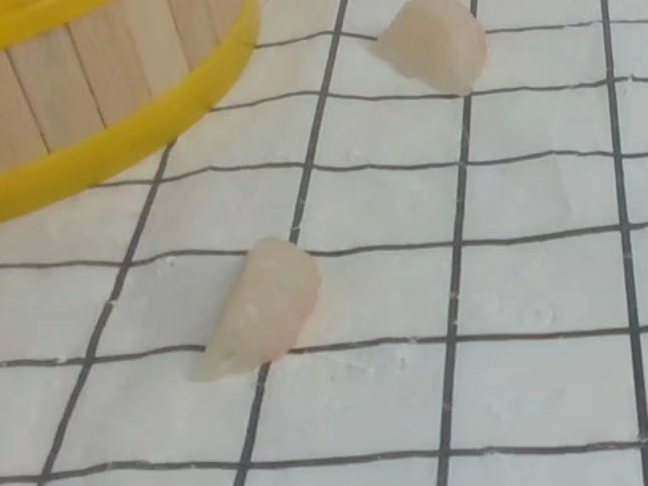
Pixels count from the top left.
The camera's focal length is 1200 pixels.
the spot at pixel (628, 408) or the spot at pixel (382, 212) in front = The spot at pixel (628, 408)
the spot at pixel (628, 408) distance from the spot at pixel (425, 372) = 0.05 m
the spot at pixel (425, 372) z-depth = 0.31 m
range to the spot at pixel (343, 453) = 0.29 m
the spot at pixel (439, 480) depth estimate = 0.28 m
the spot at pixel (544, 308) depth estimate = 0.32 m
the spot at pixel (562, 215) distance from lens = 0.34 m
real distance the spot at pixel (343, 453) to the spot at pixel (382, 212) = 0.09 m
